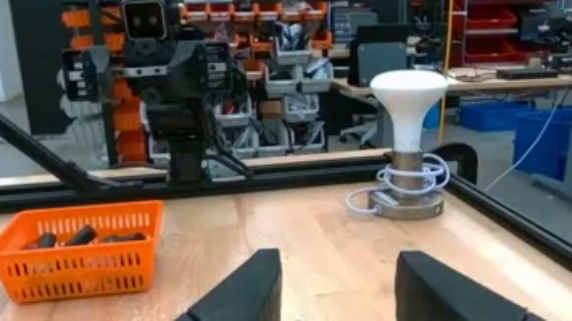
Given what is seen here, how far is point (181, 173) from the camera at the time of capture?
746 mm

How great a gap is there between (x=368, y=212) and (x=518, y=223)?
0.175 meters

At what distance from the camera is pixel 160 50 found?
574mm

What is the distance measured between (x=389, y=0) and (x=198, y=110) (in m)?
4.535

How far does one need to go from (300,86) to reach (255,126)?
0.290 meters

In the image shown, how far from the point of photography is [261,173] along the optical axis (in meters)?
0.802

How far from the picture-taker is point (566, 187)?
2982 mm

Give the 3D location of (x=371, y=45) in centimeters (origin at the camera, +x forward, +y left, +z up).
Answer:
(230.6, -37.6, 50.2)

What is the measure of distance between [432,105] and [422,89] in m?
0.033

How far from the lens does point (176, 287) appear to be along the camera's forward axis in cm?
49.4

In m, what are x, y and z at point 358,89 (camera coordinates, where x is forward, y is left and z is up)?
(2.321, -0.322, 0.313)

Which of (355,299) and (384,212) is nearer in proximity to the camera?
(355,299)

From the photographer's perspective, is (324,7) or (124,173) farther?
(324,7)

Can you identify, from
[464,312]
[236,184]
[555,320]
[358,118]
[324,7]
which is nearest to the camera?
[464,312]

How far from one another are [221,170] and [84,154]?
248.3cm

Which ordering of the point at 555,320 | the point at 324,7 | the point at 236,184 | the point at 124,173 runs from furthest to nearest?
the point at 324,7 → the point at 124,173 → the point at 236,184 → the point at 555,320

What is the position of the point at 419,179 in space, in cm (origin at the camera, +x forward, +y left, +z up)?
(65.4, -16.8, -2.5)

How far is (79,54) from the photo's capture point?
56.8cm

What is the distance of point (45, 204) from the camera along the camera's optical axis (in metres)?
0.708

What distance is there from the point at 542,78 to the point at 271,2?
1.348 m

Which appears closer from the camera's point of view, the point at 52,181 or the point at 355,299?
the point at 355,299

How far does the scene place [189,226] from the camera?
64.6 cm

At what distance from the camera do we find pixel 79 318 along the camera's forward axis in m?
0.448
